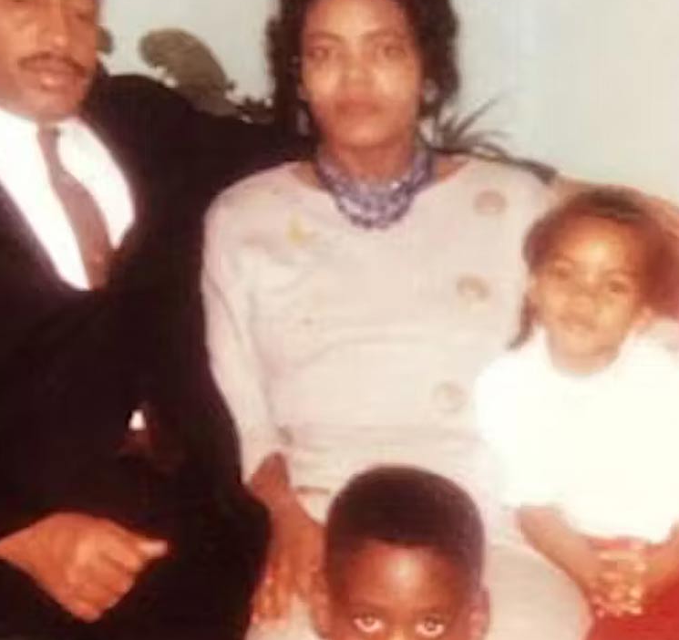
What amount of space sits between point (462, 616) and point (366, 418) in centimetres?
49

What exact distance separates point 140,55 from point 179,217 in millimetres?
971

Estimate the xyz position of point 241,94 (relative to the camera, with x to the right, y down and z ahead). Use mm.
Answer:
(-169, -386, 3433)

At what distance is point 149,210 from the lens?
2274mm

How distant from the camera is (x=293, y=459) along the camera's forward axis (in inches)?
86.9

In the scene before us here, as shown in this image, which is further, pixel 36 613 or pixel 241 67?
pixel 241 67

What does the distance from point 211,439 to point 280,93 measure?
17.3 inches

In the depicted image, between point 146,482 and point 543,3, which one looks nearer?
point 146,482

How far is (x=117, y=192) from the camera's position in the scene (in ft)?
7.49

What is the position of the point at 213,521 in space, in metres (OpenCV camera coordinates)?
(-0.14, 0.22, 2.14)

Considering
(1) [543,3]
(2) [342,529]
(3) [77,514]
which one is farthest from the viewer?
(1) [543,3]

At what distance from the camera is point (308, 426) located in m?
2.20

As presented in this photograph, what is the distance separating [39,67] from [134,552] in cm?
54

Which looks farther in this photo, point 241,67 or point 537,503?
point 241,67

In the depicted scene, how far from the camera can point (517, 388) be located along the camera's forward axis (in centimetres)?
217

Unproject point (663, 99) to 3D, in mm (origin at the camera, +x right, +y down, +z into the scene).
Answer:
(500, -339, 3106)

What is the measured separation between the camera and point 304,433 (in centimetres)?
220

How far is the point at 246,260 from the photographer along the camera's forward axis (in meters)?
2.23

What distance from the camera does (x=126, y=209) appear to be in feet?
7.48

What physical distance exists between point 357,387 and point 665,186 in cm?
111

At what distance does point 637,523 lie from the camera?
211 centimetres

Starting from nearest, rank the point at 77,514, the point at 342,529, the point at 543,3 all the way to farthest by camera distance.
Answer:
the point at 342,529 < the point at 77,514 < the point at 543,3

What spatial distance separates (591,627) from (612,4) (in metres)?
1.36
